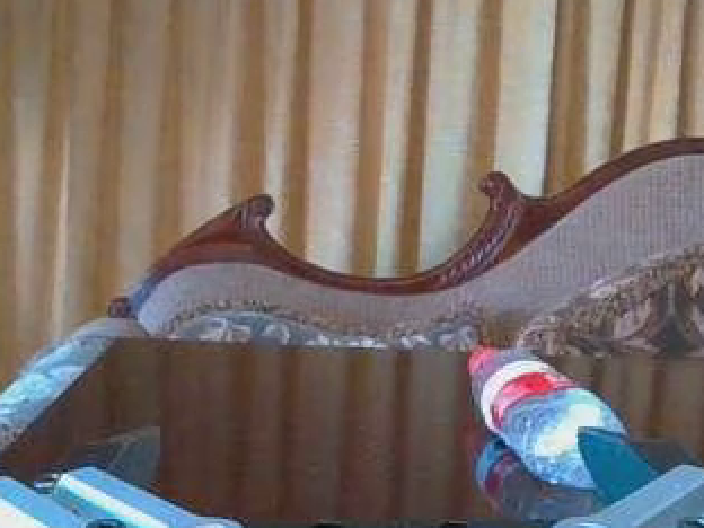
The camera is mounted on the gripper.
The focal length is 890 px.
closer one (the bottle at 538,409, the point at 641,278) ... bottle at 538,409
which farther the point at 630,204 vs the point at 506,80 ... point at 506,80
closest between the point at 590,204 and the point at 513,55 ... point at 590,204
